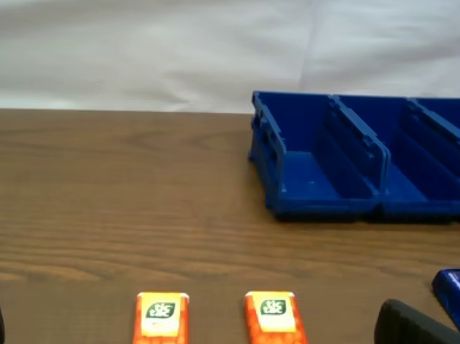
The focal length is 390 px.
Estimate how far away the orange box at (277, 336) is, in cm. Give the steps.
Real size ~ 3.7 cm
Opposite edges: (251, 341), (304, 332)
Size in the image = sqrt((304 - 251)**2 + (341 - 332)**2) = 54 px
Depth = focal length * real size / size in the image = 390 * 3.7 / 54 = 26.7 cm
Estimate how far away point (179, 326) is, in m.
0.264
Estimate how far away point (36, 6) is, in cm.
52.0
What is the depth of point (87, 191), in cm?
41.5
